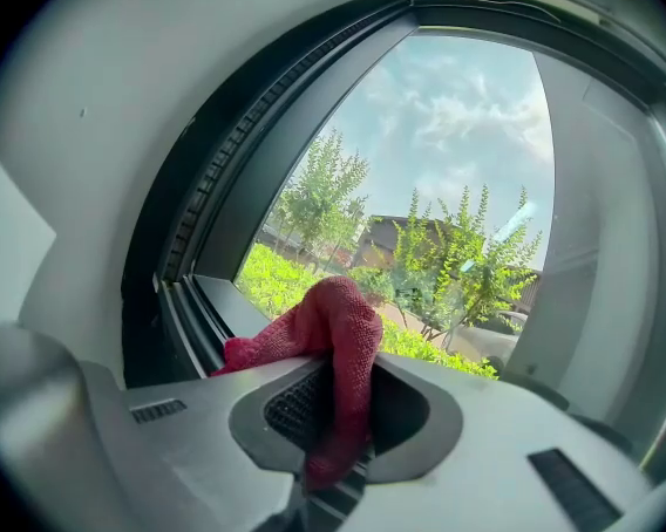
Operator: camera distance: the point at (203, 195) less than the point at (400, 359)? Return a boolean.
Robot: False
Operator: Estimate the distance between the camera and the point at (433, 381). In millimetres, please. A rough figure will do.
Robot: 60
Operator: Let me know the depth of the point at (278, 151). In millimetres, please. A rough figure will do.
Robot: 190
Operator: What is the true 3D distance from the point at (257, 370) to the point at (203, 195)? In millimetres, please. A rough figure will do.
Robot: 170
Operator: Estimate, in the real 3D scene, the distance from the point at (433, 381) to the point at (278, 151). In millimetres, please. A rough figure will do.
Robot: 252
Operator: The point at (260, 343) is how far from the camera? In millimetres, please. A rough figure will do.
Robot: 99
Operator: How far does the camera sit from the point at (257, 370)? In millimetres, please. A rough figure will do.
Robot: 71
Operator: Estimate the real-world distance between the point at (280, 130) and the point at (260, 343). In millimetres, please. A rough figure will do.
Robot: 221
